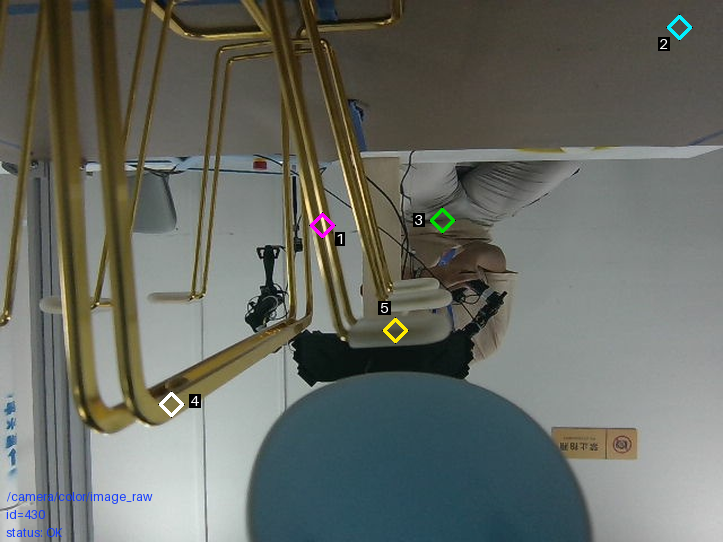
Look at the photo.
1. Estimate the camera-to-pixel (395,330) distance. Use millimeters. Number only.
132
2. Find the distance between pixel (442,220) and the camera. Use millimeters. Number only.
1664
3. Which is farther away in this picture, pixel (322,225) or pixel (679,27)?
pixel (679,27)
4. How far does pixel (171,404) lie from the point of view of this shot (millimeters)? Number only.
124
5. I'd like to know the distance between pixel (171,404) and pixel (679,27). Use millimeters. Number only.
347
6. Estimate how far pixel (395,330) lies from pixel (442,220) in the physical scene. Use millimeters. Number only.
1563
